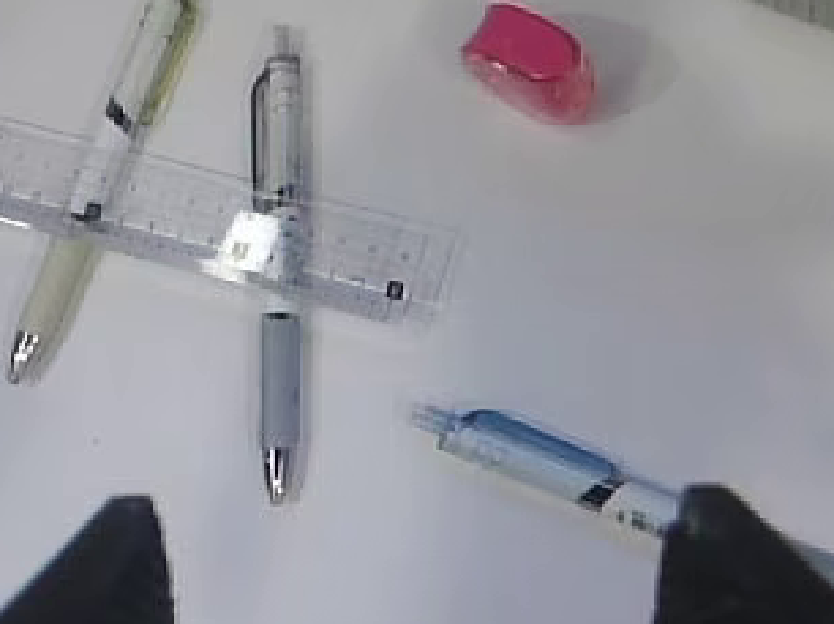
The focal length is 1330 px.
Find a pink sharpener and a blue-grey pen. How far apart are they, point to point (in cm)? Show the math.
Pink sharpener: at (524, 55), depth ≈ 37.8 cm
Blue-grey pen: at (486, 437), depth ≈ 38.0 cm
Offset in the image plane ≈ 10.9 cm
Depth offset = 38.0 − 37.8 = 0.2 cm
Distance = √(offset in the image plane² + depth offset²) = √(10.9² + 0.2²) = 10.9 cm
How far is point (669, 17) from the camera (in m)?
0.410
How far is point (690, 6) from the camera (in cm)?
40.9
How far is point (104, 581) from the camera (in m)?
0.098
